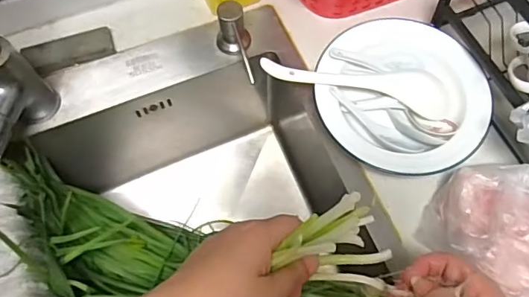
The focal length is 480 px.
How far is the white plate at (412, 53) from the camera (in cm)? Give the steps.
Endpoints: (313, 97), (492, 97)
Actual span: about 20.7 cm
Span in pixels = 492 - 313 = 179 px
Distance = focal length * actual span / span in pixels = 480 * 20.7 / 179 = 55.5 cm
